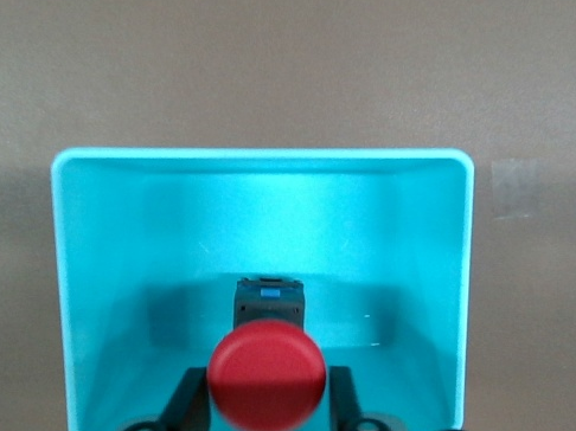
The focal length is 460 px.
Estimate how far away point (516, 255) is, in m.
0.234
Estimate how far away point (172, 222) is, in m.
0.225
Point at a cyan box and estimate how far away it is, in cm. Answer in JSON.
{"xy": [160, 229], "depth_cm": 22.5}
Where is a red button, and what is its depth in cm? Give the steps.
Location: (266, 371)
Opposite edges: (225, 418), (307, 336)
Span in pixels = sqrt((307 - 225)**2 + (418 - 336)**2) = 116 px
Actual span ~ 3.6 cm
Distance from the camera = focal length * actual span / span in pixels = 460 * 3.6 / 116 = 14.3 cm
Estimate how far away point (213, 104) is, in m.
0.218
